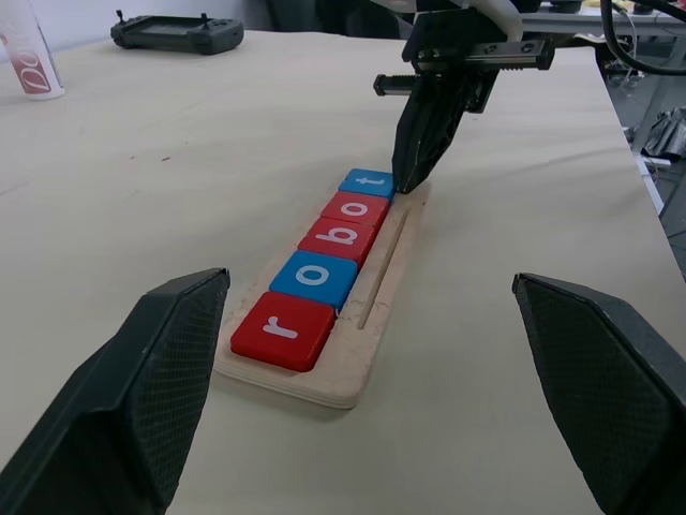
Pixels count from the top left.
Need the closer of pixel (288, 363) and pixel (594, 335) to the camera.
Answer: Pixel (594, 335)
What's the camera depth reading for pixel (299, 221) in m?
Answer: Roughly 0.246 meters
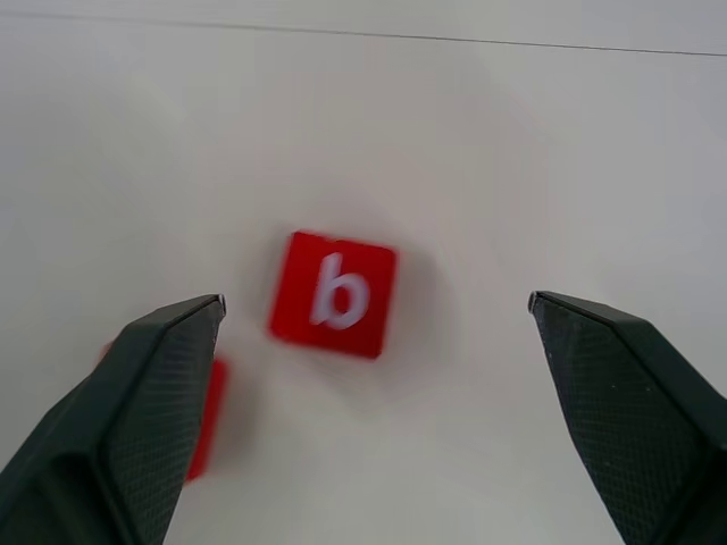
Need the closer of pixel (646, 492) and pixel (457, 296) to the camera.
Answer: Pixel (646, 492)
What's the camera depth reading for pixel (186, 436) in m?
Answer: Roughly 0.079 meters
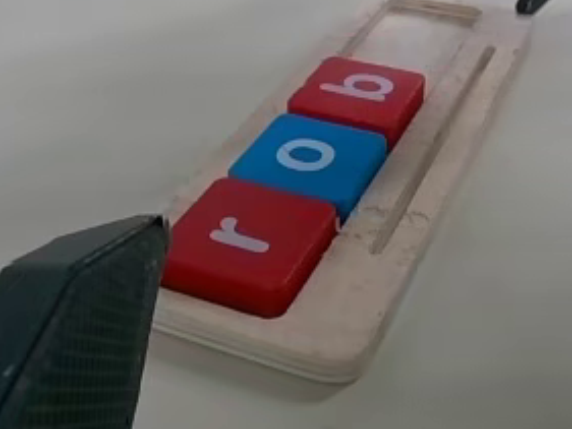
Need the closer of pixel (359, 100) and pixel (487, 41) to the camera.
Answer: Pixel (359, 100)
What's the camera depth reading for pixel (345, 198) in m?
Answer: Roughly 0.188 meters
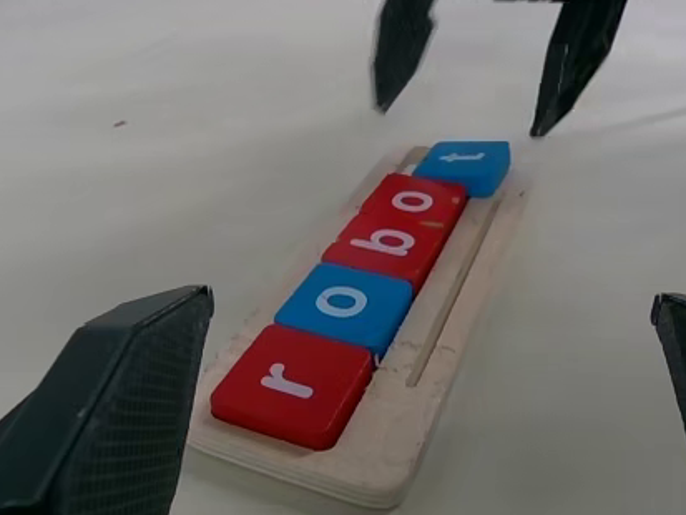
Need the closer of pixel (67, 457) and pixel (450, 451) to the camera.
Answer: Pixel (67, 457)
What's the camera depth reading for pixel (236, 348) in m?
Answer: Roughly 0.191 meters
